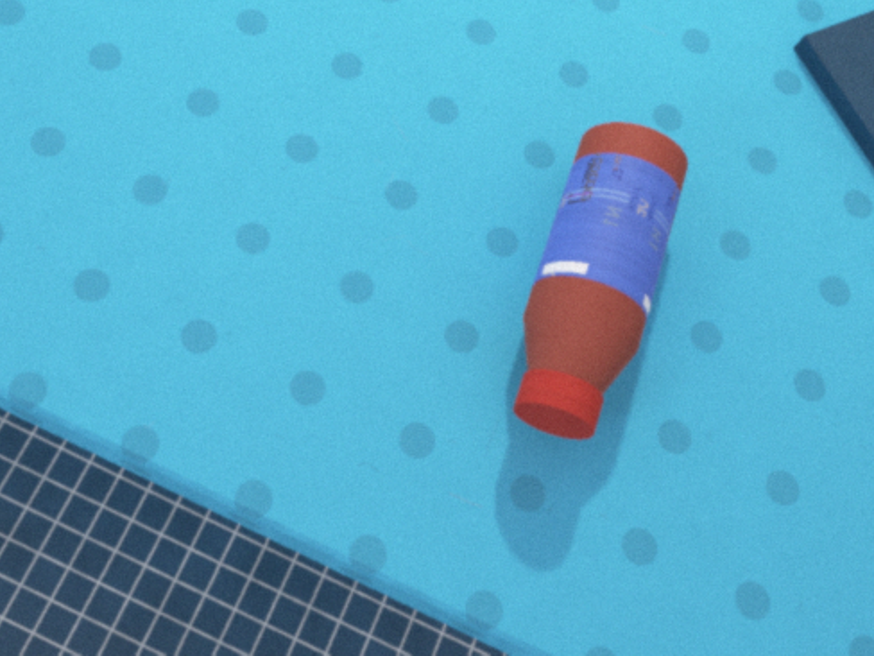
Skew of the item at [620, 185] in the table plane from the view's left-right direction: 71 degrees
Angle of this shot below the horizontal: 68 degrees
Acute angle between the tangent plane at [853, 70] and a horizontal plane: 0 degrees
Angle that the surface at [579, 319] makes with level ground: 26 degrees
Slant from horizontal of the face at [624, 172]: 15 degrees
